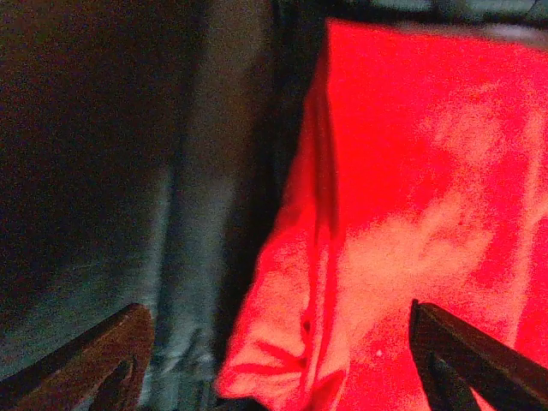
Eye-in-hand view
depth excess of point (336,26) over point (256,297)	4.1 centimetres
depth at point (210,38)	17.1 centimetres
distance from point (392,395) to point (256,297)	7.6 centimetres
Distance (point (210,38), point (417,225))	14.0 centimetres
